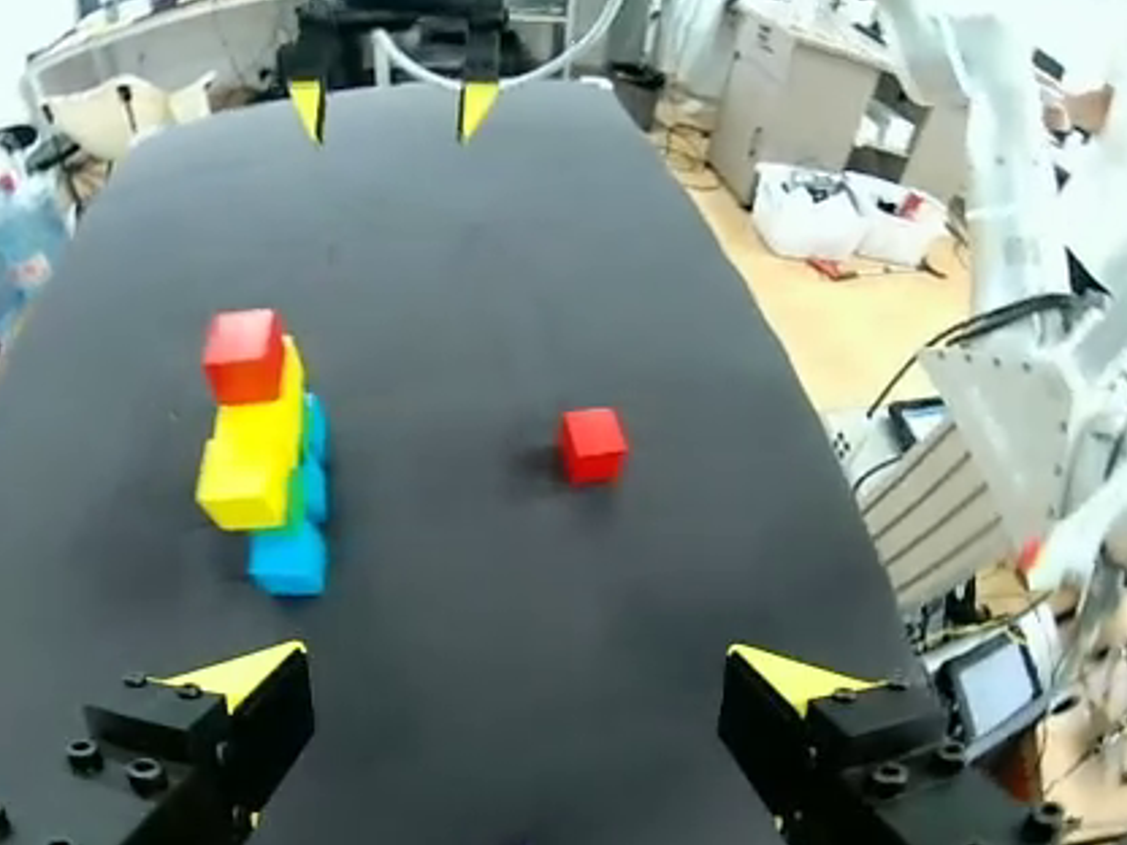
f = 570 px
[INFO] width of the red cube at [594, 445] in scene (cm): 3.6
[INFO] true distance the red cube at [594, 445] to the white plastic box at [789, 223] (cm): 180.6
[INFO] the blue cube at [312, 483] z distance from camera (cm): 29.4
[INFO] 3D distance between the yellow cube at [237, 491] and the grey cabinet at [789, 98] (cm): 205.2
